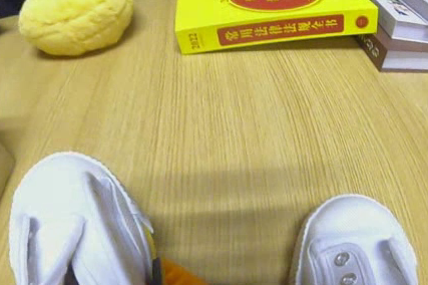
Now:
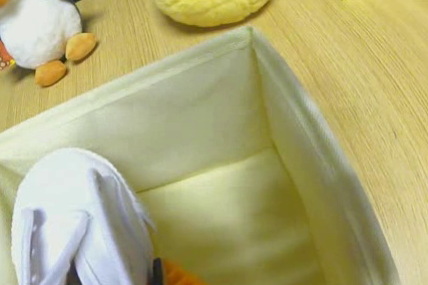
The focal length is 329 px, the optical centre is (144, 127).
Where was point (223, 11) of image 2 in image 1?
[52, 41]
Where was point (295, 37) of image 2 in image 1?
[104, 76]
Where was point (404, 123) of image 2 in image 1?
[131, 172]
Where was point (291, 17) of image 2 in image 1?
[119, 61]
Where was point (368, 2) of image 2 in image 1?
[207, 61]
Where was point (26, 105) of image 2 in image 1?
out of view
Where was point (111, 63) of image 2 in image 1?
out of view
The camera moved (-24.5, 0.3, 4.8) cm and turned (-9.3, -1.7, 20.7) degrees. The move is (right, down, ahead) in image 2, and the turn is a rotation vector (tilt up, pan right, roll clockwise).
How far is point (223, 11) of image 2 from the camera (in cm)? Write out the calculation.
In image 1: (52, 41)
Lens distortion: too large to triangulate
Depth by eye ≈ 33.7 cm
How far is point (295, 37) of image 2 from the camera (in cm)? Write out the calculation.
In image 1: (104, 76)
Lens distortion: too large to triangulate
Depth by eye ≈ 33.8 cm
